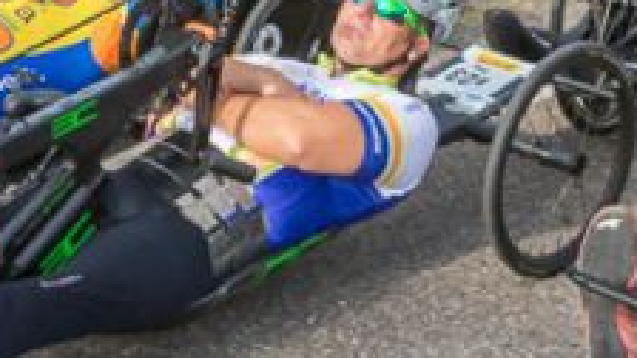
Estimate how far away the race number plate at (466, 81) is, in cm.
519.1
